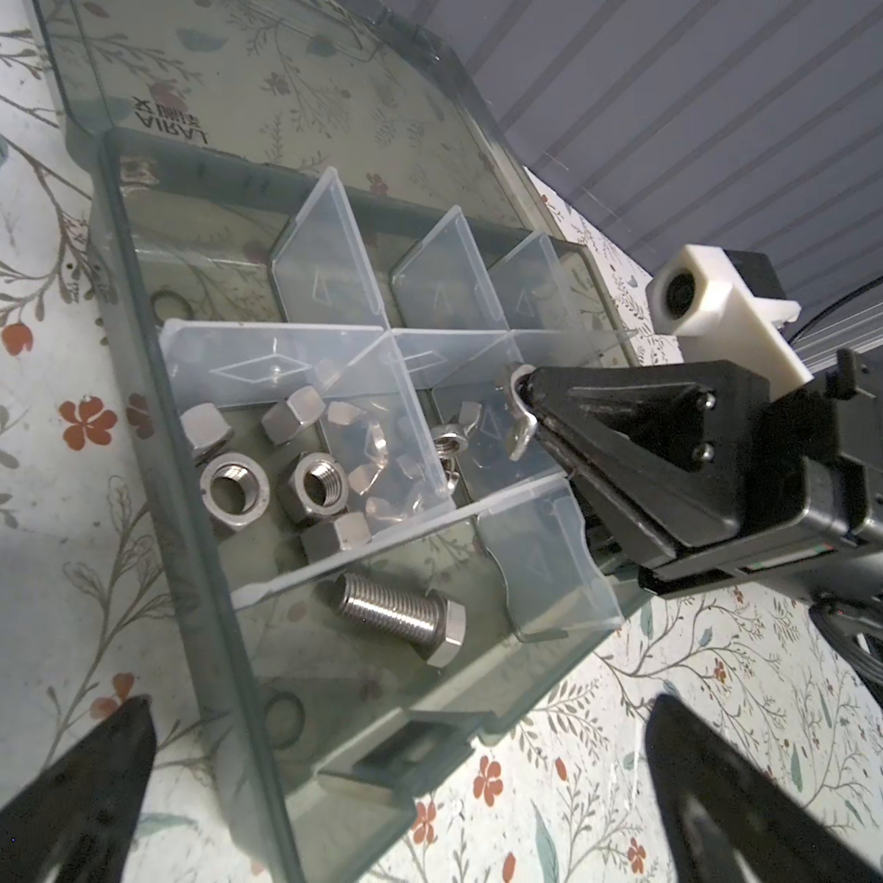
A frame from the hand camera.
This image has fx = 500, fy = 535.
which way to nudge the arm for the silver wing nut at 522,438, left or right Right
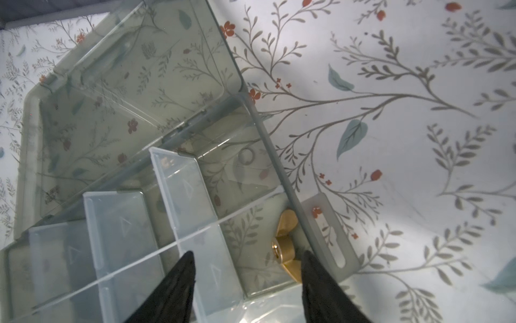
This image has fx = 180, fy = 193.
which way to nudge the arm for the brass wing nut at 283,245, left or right Right
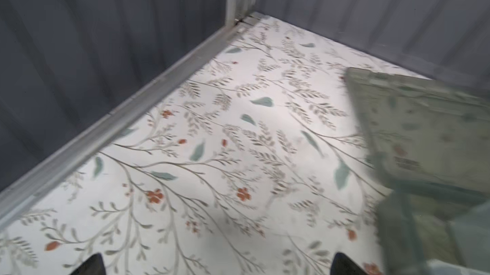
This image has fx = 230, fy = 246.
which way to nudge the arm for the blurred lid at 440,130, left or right Right
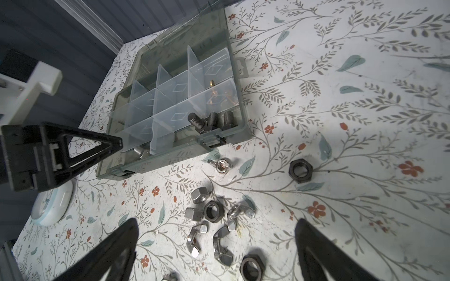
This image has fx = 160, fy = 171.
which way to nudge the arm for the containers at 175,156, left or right Left
